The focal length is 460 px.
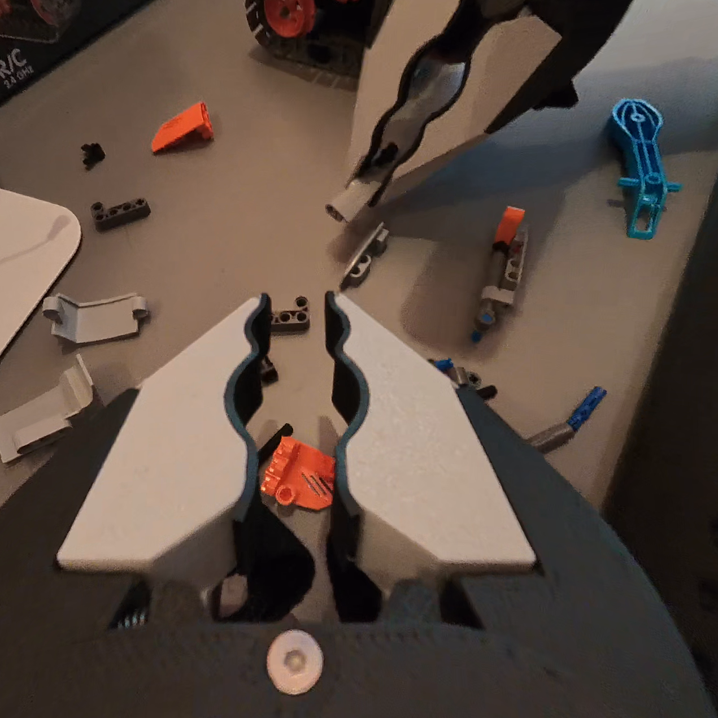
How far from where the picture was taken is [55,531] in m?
0.062

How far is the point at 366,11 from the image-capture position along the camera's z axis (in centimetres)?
30.8

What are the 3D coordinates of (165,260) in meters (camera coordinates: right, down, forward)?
(-0.107, -0.055, 0.236)

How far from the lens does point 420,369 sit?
10.2 cm

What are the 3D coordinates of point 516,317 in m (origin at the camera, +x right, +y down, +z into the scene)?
(0.073, -0.021, 0.230)

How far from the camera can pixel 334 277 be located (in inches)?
9.29

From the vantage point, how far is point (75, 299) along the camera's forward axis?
0.223 m

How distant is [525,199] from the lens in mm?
262

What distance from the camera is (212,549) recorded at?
0.067 metres

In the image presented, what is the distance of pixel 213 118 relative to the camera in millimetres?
284

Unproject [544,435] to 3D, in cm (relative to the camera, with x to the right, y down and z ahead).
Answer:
(7.4, 3.0, 20.0)

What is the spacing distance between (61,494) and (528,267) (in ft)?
0.753

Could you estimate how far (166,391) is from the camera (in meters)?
0.089

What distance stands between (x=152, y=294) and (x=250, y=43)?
0.220m
